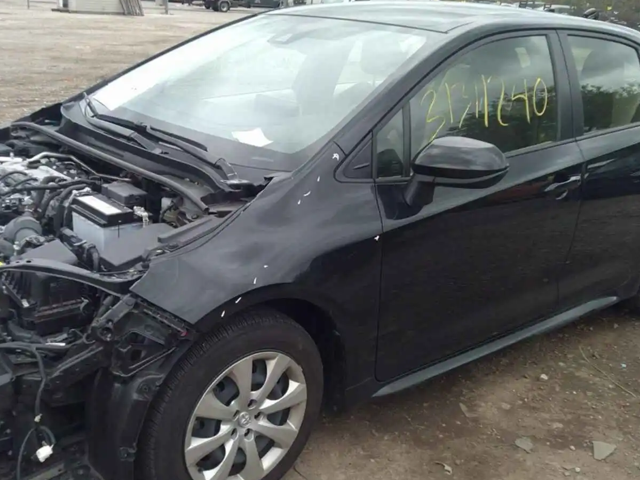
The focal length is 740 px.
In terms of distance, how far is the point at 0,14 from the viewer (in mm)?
27831

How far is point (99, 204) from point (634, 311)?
11.8ft

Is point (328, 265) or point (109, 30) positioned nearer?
point (328, 265)

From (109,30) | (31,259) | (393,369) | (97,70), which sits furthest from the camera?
(109,30)

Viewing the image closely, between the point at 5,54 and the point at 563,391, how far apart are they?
49.8 ft

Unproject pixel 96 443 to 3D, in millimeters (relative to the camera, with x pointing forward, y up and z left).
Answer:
(2505, -706, 774)

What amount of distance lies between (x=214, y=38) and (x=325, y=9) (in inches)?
24.9

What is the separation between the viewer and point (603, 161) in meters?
3.88

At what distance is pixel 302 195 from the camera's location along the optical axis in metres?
2.77

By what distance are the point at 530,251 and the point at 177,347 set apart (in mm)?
1910

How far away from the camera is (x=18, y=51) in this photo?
16.6m

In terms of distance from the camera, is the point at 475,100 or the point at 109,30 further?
the point at 109,30

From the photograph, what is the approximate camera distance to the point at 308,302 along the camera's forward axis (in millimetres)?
2779

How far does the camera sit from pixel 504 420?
146 inches

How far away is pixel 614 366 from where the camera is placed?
435cm

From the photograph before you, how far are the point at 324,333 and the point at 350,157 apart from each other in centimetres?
70

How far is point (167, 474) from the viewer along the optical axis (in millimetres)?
2552

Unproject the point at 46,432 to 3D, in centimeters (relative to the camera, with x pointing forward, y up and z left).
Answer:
(247, -66, 94)

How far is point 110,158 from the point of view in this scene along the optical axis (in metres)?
3.22

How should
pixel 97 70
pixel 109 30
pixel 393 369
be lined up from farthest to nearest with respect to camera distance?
pixel 109 30, pixel 97 70, pixel 393 369

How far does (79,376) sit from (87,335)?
0.46ft

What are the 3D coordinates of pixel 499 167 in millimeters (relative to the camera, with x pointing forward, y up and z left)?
(2919, 276, -681)

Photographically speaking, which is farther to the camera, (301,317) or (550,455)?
(550,455)
